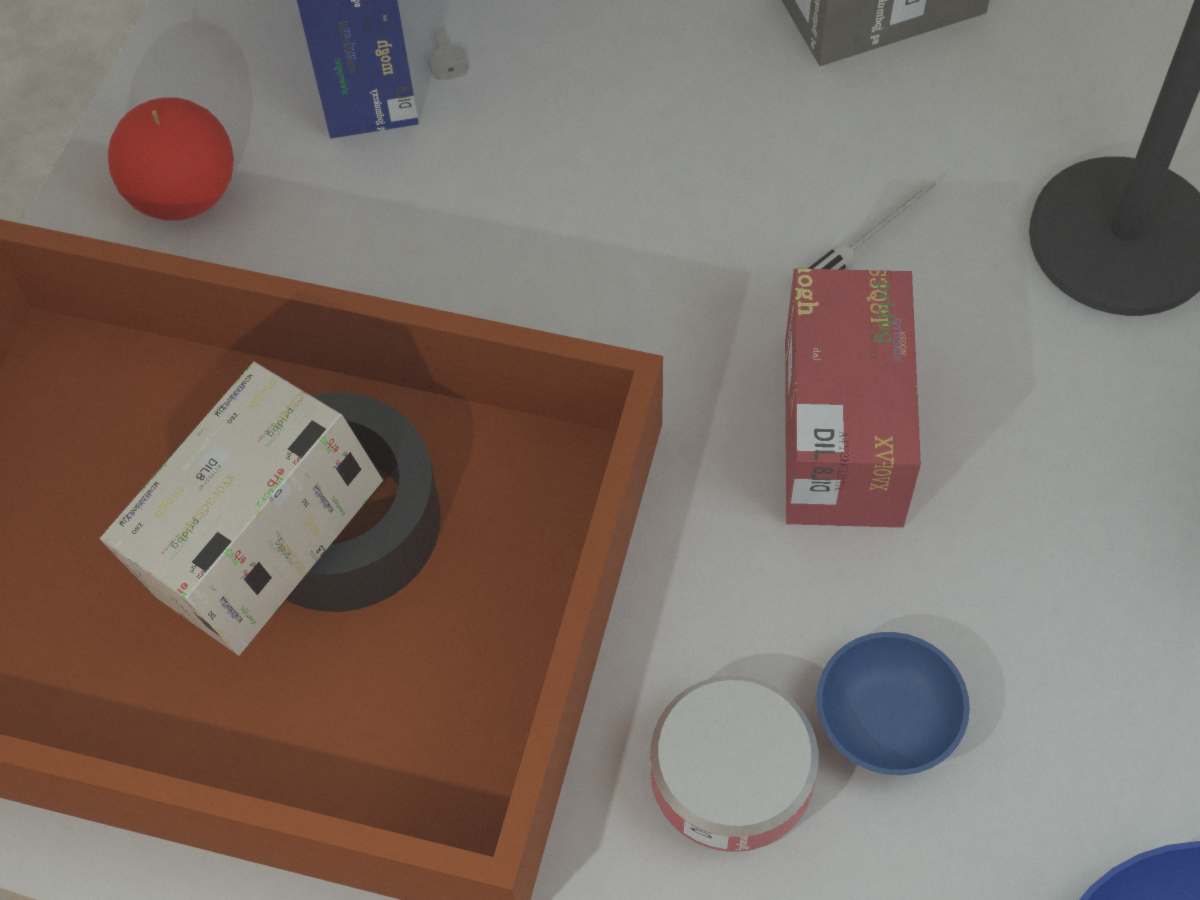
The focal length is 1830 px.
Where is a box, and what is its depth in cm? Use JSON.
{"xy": [244, 507], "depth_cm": 89.0}
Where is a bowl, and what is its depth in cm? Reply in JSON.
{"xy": [893, 703], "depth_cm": 96.4}
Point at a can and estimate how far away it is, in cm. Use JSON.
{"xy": [733, 763], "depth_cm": 91.8}
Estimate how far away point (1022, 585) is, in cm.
100.0
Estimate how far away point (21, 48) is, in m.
2.101
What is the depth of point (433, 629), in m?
0.992
